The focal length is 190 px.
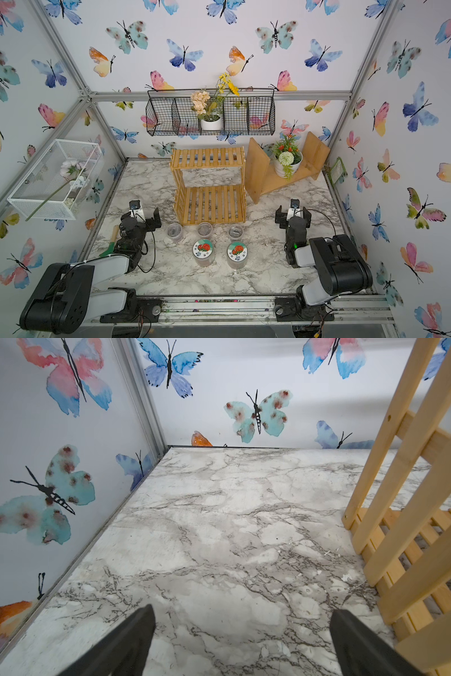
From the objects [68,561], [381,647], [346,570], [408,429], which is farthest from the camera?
[68,561]

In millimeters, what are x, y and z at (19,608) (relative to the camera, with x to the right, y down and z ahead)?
(-271, 125, 273)

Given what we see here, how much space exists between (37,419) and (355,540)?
47.1 centimetres

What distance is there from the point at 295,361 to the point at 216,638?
0.450m

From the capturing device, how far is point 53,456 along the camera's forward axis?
32.3 centimetres

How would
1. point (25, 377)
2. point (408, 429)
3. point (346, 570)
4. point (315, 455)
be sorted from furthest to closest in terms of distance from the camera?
point (315, 455) > point (25, 377) > point (346, 570) > point (408, 429)

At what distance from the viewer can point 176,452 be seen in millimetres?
466

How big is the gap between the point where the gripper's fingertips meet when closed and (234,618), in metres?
0.112

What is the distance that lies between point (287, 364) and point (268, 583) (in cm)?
38.8

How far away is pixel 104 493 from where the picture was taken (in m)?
0.410

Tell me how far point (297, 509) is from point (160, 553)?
209 millimetres

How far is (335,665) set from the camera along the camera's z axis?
0.505 ft

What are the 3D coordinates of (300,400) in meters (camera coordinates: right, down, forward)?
(0.165, -0.214, 0.398)

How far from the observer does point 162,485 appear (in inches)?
14.60

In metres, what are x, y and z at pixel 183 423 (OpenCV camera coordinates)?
(-0.100, -0.193, 0.487)

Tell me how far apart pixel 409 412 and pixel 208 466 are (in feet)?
1.042

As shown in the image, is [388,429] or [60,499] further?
[60,499]

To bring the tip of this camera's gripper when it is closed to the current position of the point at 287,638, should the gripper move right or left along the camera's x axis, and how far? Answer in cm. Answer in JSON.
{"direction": "right", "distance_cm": 5.1}

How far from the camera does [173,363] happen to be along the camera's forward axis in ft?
1.363

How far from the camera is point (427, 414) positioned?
0.130 metres

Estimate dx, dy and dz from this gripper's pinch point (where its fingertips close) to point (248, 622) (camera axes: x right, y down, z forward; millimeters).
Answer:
(16, 57, 93)

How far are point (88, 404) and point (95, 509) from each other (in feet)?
0.596

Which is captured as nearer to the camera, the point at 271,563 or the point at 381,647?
the point at 381,647

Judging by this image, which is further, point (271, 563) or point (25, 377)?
point (25, 377)

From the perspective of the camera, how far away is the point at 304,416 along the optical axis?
413 millimetres

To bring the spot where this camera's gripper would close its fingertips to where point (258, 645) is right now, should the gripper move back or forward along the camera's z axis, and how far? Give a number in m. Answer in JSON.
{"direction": "forward", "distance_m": 0.078}

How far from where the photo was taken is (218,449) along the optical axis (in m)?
0.459
